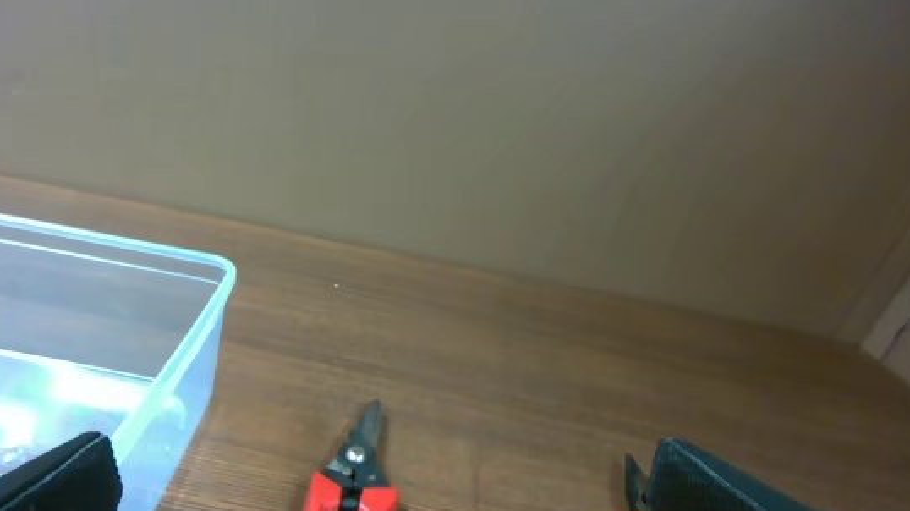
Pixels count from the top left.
Question: Looking at the photo, should the gripper move up or down to increase its distance from the pliers at (350, 491)?
Answer: Up

Question: Horizontally, is the gripper on the left of the pliers at (350, 491)? Yes or no?
Answer: No

Question: Seen from the wrist camera, is moving the pliers at (350, 491) toward the container at (36, 325) a move to the right or to the left?
Answer: Left

